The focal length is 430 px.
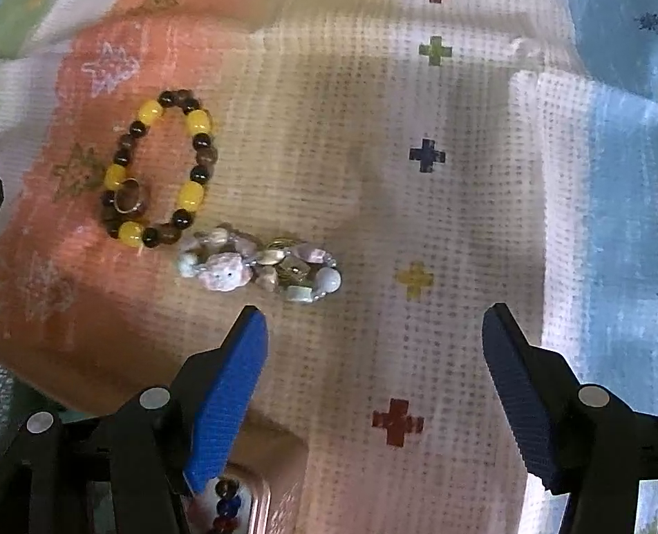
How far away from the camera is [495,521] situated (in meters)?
0.137

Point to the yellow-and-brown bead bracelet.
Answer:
(161, 168)

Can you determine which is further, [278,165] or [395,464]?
[278,165]

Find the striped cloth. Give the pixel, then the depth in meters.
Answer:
[625,175], 0.167 meters

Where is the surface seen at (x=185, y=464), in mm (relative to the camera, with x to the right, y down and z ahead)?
(-27, 37, 70)

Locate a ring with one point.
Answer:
(131, 199)

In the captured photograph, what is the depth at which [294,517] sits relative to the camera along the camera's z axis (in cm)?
14.8

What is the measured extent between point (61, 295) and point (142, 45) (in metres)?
0.150

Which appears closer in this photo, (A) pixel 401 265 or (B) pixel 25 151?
(A) pixel 401 265

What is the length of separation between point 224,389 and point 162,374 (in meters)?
0.107

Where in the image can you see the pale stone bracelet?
(258, 269)

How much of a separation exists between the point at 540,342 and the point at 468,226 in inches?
2.29

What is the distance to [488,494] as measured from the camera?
14.1cm

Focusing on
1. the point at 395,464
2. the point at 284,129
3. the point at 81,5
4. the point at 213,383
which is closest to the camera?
the point at 213,383

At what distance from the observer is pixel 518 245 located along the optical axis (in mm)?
165

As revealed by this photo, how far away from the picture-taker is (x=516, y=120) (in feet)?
0.564

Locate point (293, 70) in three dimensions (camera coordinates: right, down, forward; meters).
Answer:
(-0.020, -0.099, 0.201)

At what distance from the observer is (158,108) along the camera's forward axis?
20.9cm

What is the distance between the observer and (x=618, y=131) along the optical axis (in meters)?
0.170

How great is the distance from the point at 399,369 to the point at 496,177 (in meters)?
0.092

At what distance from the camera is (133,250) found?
7.71 inches
